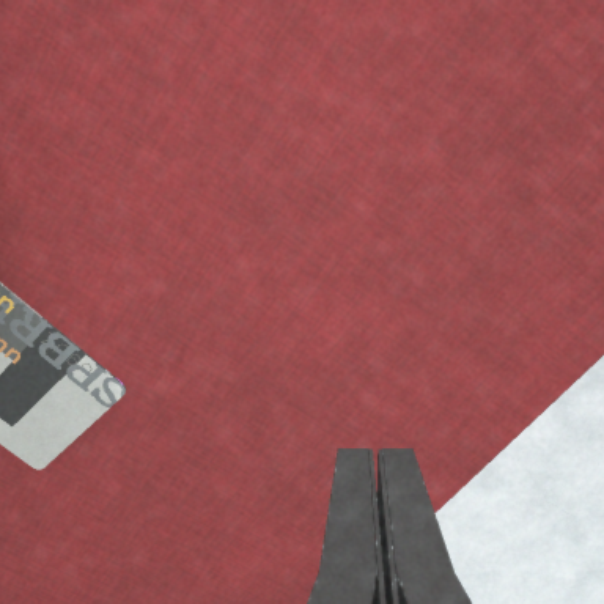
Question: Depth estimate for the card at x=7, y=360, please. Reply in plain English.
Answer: The depth is 17.4 cm.

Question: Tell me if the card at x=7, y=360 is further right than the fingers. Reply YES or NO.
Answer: NO

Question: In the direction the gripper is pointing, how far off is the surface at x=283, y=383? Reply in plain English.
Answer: Around 8.3 cm forward.

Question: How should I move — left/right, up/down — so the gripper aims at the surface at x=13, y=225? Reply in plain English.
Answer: Jog 10.6 cm to the left and 2.7 cm up.

